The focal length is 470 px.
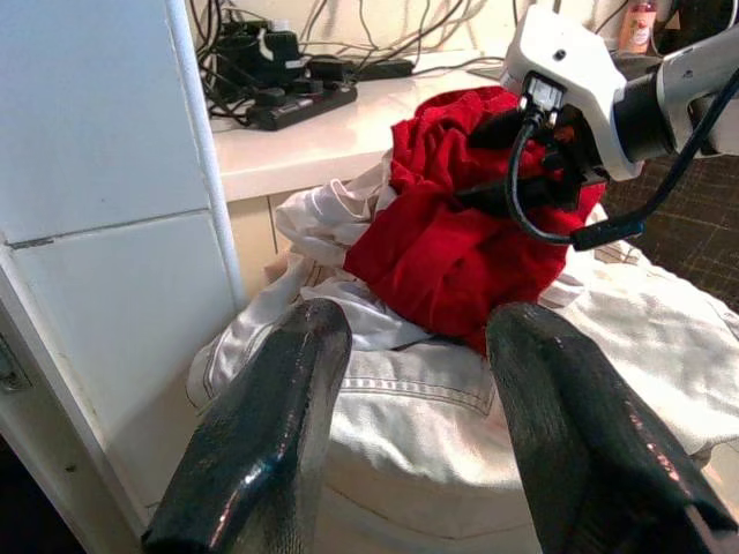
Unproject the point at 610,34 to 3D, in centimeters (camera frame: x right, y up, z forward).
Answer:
(57.4, 58.4, 111.7)

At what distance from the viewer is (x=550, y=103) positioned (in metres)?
0.25

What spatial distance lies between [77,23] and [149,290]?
16.9cm

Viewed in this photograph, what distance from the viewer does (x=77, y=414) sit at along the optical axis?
0.35 metres

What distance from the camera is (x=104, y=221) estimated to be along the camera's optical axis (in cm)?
29.6

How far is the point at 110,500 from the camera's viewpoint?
44.7 centimetres

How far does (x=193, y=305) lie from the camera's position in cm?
35.6

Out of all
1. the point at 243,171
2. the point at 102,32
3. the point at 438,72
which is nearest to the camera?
the point at 102,32

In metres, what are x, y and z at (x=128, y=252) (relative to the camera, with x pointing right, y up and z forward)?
(-0.163, 0.017, 0.313)

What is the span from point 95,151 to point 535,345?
0.940 ft

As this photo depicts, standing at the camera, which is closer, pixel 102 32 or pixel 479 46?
pixel 102 32

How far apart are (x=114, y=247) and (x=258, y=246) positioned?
0.30m

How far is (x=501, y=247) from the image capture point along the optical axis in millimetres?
303

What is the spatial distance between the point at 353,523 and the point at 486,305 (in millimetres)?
195

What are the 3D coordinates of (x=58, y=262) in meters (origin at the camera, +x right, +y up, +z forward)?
(-0.198, 0.009, 0.295)

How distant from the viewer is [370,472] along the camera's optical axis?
0.28m

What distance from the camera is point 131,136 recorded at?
278 millimetres

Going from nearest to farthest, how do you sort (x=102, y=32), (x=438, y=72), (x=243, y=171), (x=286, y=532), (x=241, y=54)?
(x=286, y=532)
(x=102, y=32)
(x=243, y=171)
(x=241, y=54)
(x=438, y=72)

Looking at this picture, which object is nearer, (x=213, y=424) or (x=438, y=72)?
(x=213, y=424)

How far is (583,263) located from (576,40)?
0.18m

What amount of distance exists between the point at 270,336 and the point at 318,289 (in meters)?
0.25

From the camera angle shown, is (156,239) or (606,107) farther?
(156,239)

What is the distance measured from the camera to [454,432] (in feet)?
0.89
